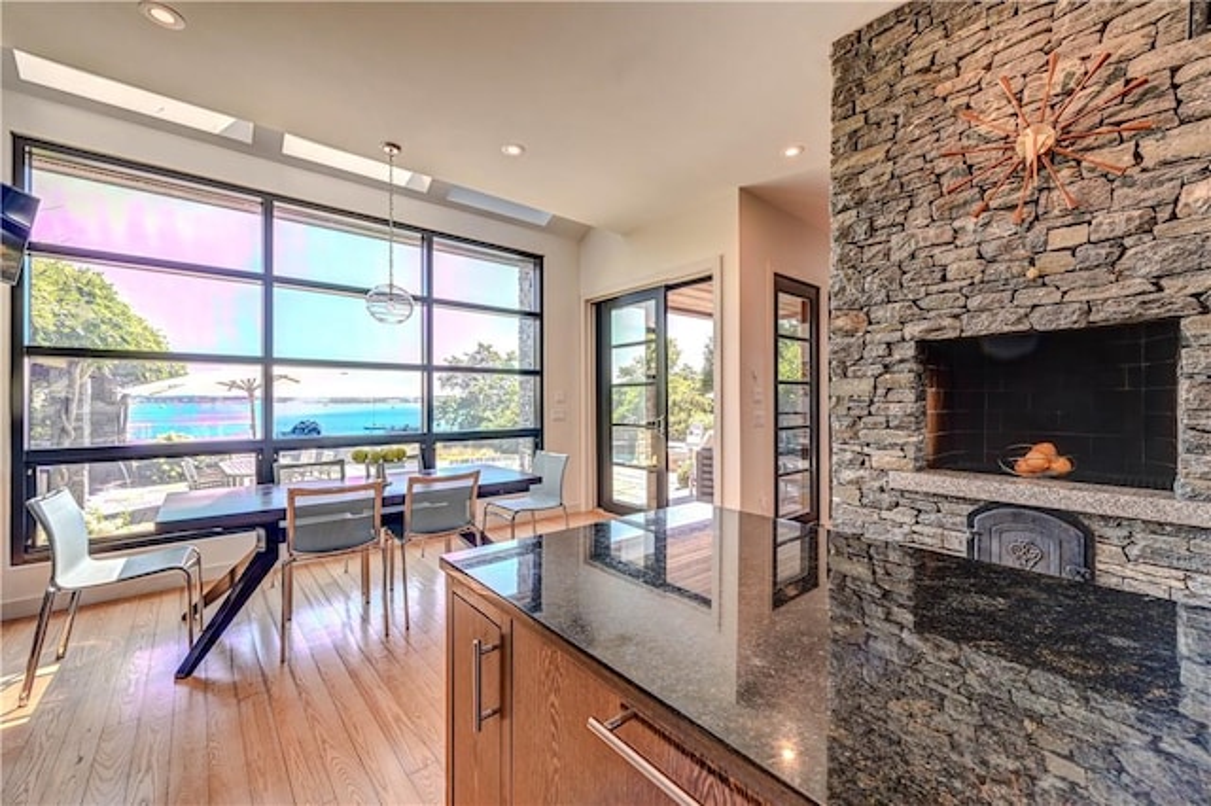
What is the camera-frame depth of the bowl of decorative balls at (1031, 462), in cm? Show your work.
Edges: (998, 461), (1073, 461)
Physical span across the line of sight ≈ 32.0 cm
Span in pixels = 1073 - 998 = 75 px
Focal length ≈ 520 px
Distance = focal length * physical span / span in pixels = 520 * 32.0 / 75 = 221.9 cm
